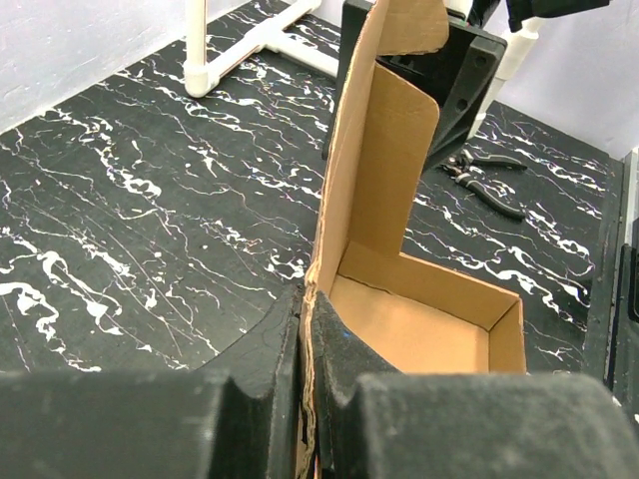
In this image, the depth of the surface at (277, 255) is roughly 47 centimetres.
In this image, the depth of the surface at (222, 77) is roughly 64 centimetres.
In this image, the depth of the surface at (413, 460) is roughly 3 centimetres.
